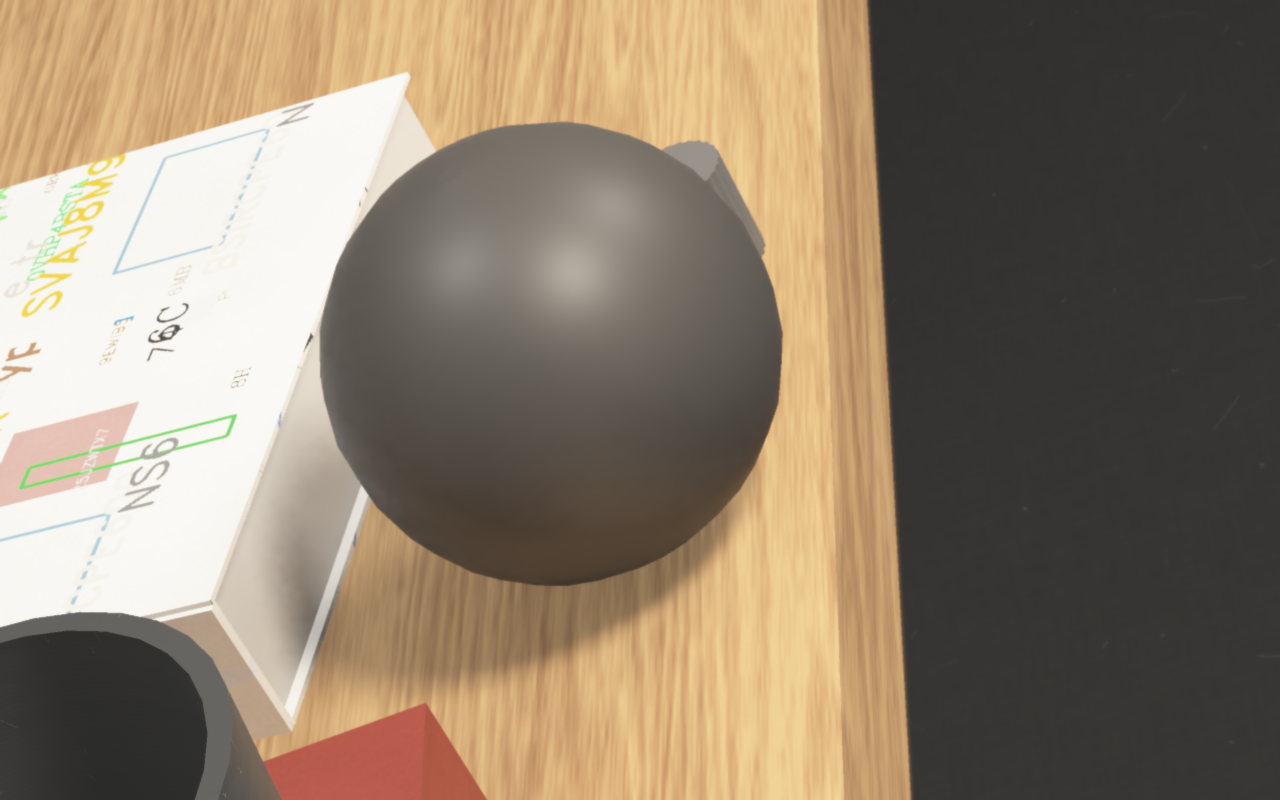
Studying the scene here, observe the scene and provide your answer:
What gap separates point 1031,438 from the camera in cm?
210.4

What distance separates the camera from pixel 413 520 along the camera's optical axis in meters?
0.560

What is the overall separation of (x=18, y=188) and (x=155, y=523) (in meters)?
0.126

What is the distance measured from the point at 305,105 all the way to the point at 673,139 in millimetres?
64

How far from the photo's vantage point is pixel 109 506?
60.7cm

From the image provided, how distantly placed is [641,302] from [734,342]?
0.055ft

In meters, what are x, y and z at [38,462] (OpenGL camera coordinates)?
(-0.095, -0.010, -0.627)

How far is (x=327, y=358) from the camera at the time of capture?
1.843ft

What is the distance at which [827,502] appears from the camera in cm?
57.8

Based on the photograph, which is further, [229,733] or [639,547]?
[639,547]

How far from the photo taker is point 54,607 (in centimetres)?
59.2

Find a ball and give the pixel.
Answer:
[550, 353]

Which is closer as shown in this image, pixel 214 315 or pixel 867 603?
pixel 867 603

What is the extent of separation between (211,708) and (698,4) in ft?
1.011

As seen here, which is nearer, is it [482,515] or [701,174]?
[482,515]

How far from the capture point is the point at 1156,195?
87.71 inches

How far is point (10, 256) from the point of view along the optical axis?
68.6cm

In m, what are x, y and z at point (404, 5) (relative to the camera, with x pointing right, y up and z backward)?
(-0.045, 0.075, -0.756)
